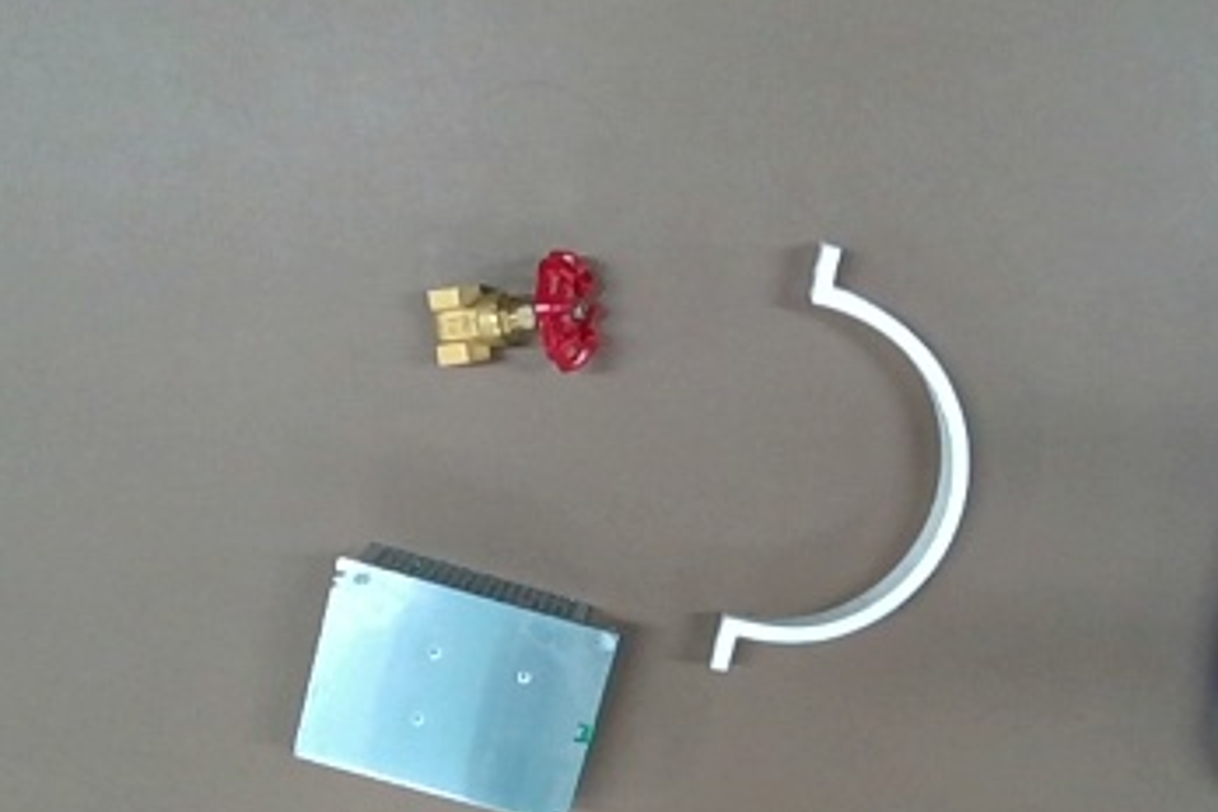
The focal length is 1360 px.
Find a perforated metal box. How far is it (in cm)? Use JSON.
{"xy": [460, 677], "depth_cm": 61.3}
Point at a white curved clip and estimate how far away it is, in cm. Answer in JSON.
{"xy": [778, 631], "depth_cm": 61.8}
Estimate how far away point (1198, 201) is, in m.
0.599
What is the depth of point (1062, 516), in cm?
63.0
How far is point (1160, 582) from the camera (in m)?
0.636
